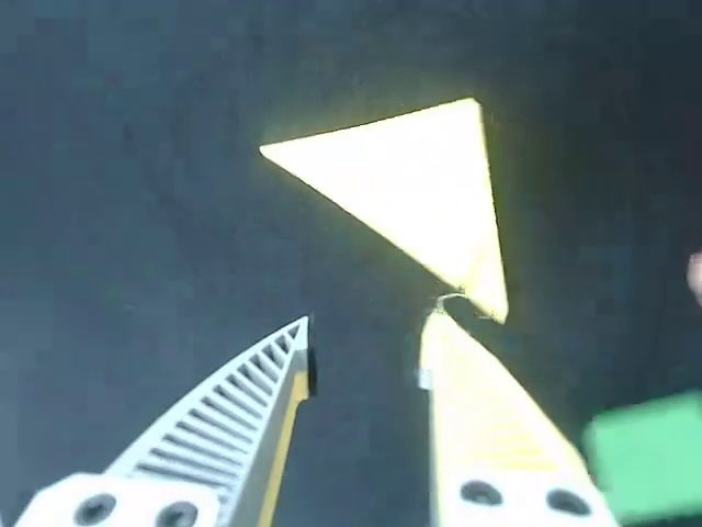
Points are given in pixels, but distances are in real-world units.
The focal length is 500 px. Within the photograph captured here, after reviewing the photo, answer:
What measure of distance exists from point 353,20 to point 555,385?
0.441 feet

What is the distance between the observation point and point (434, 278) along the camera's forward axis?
165mm

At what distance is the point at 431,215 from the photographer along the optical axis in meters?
0.16

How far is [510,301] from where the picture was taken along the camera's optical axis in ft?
0.54

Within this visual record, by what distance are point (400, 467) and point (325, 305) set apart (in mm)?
68

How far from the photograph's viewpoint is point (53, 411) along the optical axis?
0.641ft

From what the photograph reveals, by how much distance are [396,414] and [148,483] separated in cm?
11.8

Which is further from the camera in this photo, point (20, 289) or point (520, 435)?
point (20, 289)

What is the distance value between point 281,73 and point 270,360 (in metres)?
0.09

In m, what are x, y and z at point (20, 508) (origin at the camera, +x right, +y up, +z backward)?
(-0.140, -0.110, -0.217)

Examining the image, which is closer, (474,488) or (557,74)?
(474,488)

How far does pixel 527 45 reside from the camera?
141 mm

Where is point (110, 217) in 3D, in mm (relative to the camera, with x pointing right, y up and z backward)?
(-78, 13, -170)

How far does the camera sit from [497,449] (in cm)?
8.5

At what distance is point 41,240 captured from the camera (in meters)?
0.18

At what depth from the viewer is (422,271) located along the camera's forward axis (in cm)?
16.5

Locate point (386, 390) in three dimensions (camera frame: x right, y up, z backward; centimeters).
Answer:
(1.7, -4.7, -17.7)

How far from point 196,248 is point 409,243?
71mm

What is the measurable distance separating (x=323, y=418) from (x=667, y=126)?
14.5 centimetres

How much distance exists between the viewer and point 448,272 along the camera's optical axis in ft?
0.54

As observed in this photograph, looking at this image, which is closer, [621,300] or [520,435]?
[520,435]
